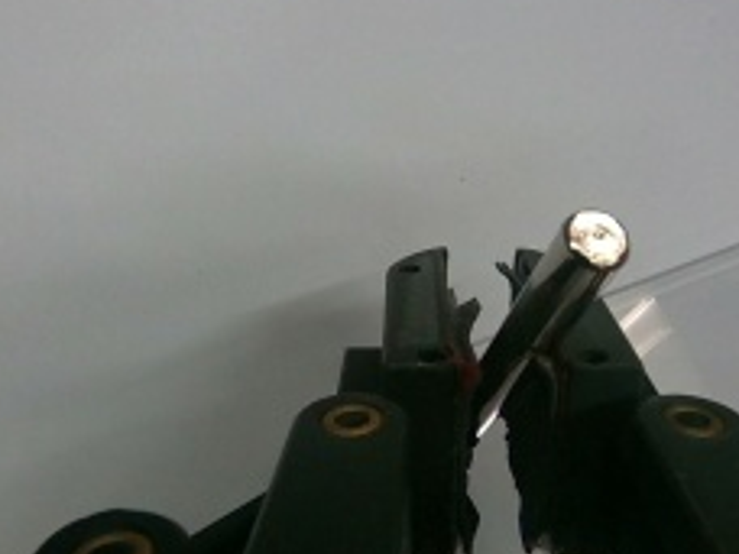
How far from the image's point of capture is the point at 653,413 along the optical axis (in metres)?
0.071

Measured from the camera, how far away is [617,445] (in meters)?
0.074

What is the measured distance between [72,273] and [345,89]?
6.7 centimetres

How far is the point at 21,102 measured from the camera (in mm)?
139

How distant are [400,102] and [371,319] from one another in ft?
0.173

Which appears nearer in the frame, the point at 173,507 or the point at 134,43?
the point at 173,507

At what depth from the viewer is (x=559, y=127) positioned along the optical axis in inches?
6.18

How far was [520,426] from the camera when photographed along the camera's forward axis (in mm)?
86

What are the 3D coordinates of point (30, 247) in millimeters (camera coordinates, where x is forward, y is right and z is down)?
(125, -58, -5)

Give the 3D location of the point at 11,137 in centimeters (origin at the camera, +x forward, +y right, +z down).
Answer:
(13.5, -6.6, -2.6)

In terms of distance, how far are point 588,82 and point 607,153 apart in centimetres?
2.1

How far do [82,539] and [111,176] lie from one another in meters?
0.087

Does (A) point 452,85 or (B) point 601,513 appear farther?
(A) point 452,85

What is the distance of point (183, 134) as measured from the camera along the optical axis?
0.141m

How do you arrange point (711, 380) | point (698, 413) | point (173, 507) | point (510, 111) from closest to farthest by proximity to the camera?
point (698, 413), point (173, 507), point (711, 380), point (510, 111)

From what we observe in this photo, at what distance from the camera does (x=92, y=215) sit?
13.0 cm

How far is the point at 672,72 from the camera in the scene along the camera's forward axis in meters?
0.172

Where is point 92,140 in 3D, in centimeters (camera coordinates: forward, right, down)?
(13.7, -5.2, -2.6)

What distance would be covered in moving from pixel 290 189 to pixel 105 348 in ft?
0.147

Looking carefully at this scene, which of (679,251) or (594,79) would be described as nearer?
(679,251)

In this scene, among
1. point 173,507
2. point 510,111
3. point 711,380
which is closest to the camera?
point 173,507

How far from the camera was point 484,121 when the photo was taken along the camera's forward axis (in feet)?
0.507

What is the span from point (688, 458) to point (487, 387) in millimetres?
26
